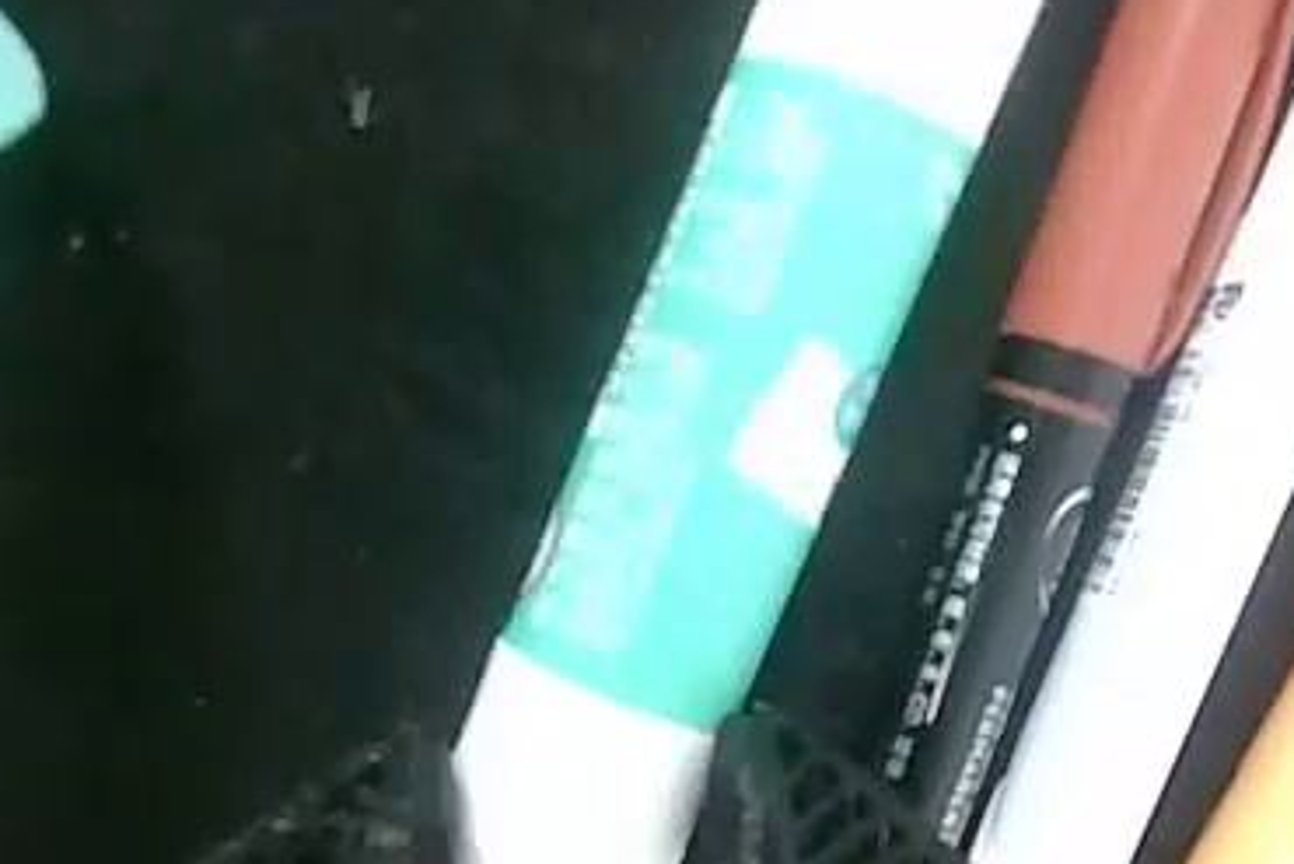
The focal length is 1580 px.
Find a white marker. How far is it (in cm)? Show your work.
Position in the image: (1239, 411)
Edges: (1129, 476), (1276, 534)
Span in the image = √((1276 − 1129)² + (534 − 476)²) = 158 px
Physical span ≈ 1.3 cm
Distance = focal length × physical span / span in the image = 1580 × 1.3 / 158 = 13.0 cm
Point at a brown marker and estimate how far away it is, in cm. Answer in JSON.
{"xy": [1187, 85], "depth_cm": 11.4}
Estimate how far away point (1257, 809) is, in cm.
13.2
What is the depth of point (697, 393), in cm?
11.1
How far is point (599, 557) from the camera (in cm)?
11.4
